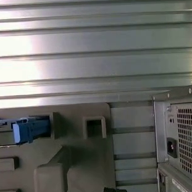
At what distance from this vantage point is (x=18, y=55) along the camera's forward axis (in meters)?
0.378

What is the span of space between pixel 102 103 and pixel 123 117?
0.128ft

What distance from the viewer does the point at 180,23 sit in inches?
15.03

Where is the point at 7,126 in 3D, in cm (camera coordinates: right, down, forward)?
(-7.8, 2.7, 21.8)

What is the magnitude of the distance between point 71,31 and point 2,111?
0.161 metres

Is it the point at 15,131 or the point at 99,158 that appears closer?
the point at 15,131

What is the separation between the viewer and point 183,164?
28.8 centimetres

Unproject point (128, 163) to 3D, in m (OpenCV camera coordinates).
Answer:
(0.050, 0.103, 0.367)

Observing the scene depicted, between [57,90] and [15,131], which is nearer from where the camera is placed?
[15,131]

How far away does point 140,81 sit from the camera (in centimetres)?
37.6

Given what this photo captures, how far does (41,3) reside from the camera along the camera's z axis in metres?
0.384

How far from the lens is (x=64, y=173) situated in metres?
0.229

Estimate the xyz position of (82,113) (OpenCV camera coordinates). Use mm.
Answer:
(-19, 27, 367)

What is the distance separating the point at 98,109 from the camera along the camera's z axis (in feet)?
1.206

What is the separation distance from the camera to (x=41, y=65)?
0.377 meters

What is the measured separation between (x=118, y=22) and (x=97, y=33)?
0.118 ft

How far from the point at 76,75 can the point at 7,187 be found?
0.646 ft

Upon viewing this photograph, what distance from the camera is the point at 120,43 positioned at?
38.0 cm

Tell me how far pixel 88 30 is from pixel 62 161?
207 mm

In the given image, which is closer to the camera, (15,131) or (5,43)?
(15,131)

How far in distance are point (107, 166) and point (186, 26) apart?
0.248 metres
